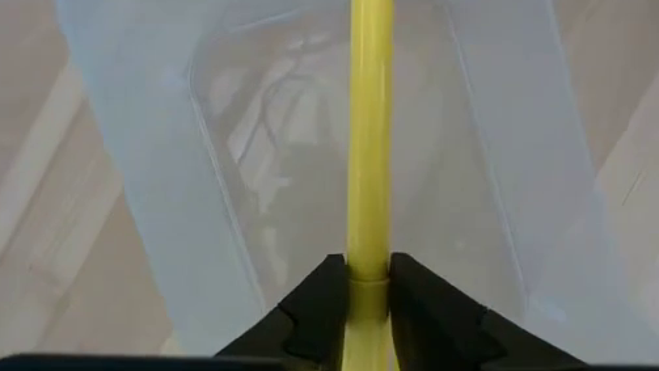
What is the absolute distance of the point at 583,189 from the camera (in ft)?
0.665

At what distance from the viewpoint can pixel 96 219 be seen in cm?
18.0

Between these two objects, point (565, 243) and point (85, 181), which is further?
point (565, 243)

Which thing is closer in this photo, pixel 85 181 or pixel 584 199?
pixel 85 181

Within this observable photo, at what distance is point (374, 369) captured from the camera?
4.00 inches

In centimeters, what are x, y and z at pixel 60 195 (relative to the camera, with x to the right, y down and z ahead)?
(-11.6, 0.5, 17.8)

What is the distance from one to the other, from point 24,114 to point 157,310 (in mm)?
101

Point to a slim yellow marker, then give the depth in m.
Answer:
(368,118), 0.105 m

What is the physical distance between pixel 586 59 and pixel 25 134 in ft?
0.825

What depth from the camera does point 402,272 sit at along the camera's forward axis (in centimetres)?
9.2

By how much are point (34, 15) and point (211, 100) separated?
0.083 m

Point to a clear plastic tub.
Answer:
(157, 184)

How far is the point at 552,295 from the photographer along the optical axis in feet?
0.669

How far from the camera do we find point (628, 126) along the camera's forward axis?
0.204 metres

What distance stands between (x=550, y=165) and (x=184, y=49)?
17.4 centimetres

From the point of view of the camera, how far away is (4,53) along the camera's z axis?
0.176m

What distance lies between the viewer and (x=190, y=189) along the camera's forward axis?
18.4 centimetres

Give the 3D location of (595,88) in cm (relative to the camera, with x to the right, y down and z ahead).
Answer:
(12.3, -4.5, 20.1)
